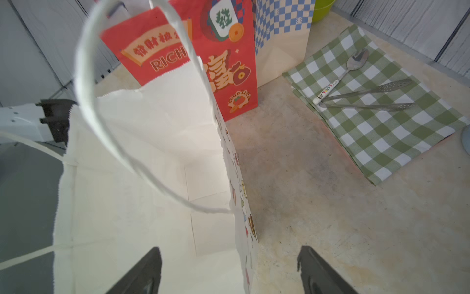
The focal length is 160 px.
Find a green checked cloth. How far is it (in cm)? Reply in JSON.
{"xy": [382, 138], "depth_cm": 35.2}
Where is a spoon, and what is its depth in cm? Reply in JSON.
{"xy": [358, 59], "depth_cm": 40.4}
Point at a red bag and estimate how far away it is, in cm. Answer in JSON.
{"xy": [142, 41], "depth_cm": 23.3}
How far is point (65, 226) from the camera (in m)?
0.155
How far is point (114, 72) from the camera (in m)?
0.565
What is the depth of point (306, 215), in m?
0.347
